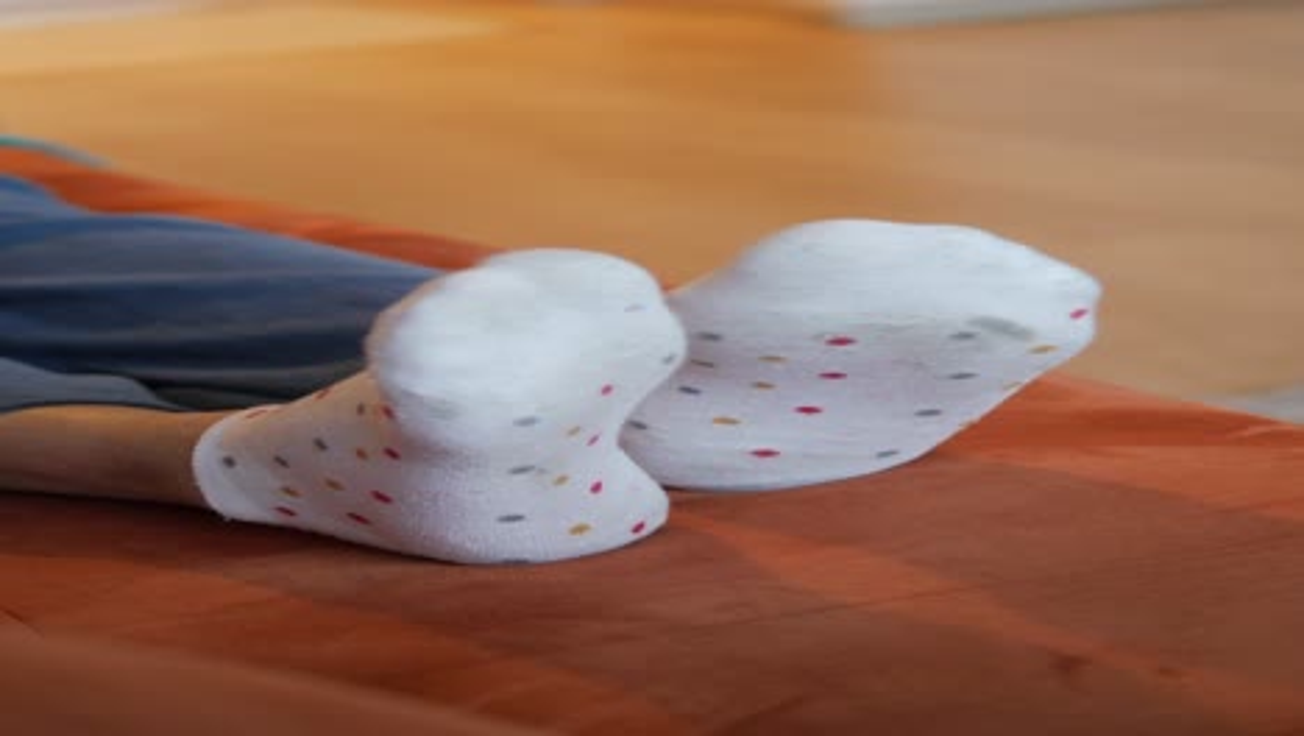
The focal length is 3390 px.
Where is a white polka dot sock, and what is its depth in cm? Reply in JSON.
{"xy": [469, 419], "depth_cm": 96.0}
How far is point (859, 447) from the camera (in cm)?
109.6
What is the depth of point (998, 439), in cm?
114.8
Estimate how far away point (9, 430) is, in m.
1.126
